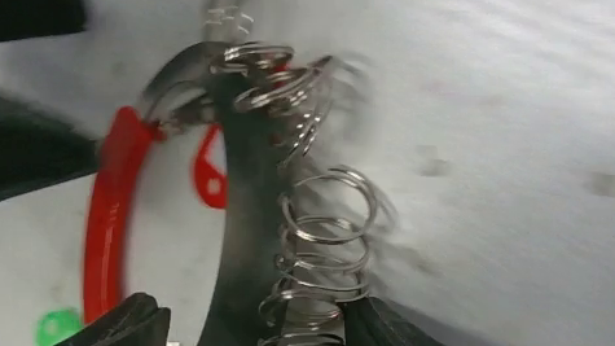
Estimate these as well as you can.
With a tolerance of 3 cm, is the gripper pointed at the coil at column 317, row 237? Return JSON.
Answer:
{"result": true}
